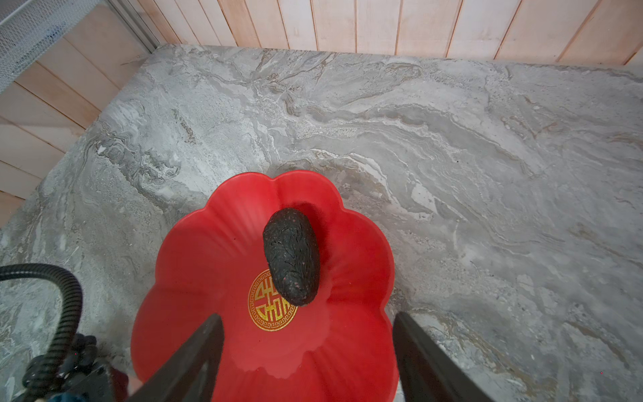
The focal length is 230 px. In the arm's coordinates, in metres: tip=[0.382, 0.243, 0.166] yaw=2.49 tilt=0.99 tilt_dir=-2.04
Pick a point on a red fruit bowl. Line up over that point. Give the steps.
Red fruit bowl: pixel (313, 352)
Where the gripper would land: (342, 326)
Error right in the picture ≈ -0.030 m
Error up in the picture ≈ -0.020 m
Picture right, in the arm's axes = (cos(yaw), sin(yaw)) = (cos(2.49), sin(2.49)) = (-0.795, 0.606)
Picture up, in the arm's axes = (-sin(yaw), cos(yaw)) = (-0.606, -0.795)
Move = error right × picture right + error up × picture up = -0.030 × (-0.795, 0.606) + (-0.020) × (-0.606, -0.795) = (0.036, -0.002) m
Target = tip + move = (0.382, 0.243) + (0.036, -0.002) = (0.418, 0.241) m
Distance to move = √(0.036² + (-0.002)²) = 0.036 m
Lined up to begin with (within 0.02 m)? 0.036 ≥ 0.02, so no
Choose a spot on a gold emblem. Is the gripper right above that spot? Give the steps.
Gold emblem: pixel (271, 310)
Where the gripper would land: (342, 326)
Error right in the picture ≈ -0.076 m
Error up in the picture ≈ 0.015 m
Picture right, in the arm's axes = (cos(yaw), sin(yaw)) = (cos(2.49), sin(2.49)) = (-0.795, 0.606)
Picture up, in the arm's axes = (-sin(yaw), cos(yaw)) = (-0.606, -0.795)
Move = error right × picture right + error up × picture up = -0.076 × (-0.795, 0.606) + 0.015 × (-0.606, -0.795) = (0.051, -0.058) m
Target = tip + move = (0.382, 0.243) + (0.051, -0.058) = (0.433, 0.185) m
Distance to move = √(0.051² + (-0.058)²) = 0.077 m
Lined up (within 0.02 m)? 0.077 ≥ 0.02, so no
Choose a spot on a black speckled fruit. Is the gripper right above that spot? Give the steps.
Black speckled fruit: pixel (291, 249)
Where the gripper would land: (342, 326)
Error right in the picture ≈ -0.037 m
Error up in the picture ≈ 0.060 m
Picture right, in the arm's axes = (cos(yaw), sin(yaw)) = (cos(2.49), sin(2.49)) = (-0.795, 0.606)
Picture up, in the arm's axes = (-sin(yaw), cos(yaw)) = (-0.606, -0.795)
Move = error right × picture right + error up × picture up = -0.037 × (-0.795, 0.606) + 0.060 × (-0.606, -0.795) = (-0.007, -0.070) m
Target = tip + move = (0.382, 0.243) + (-0.007, -0.070) = (0.375, 0.173) m
Distance to move = √((-0.007)² + (-0.070)²) = 0.070 m
Lined up (within 0.02 m)? 0.070 ≥ 0.02, so no
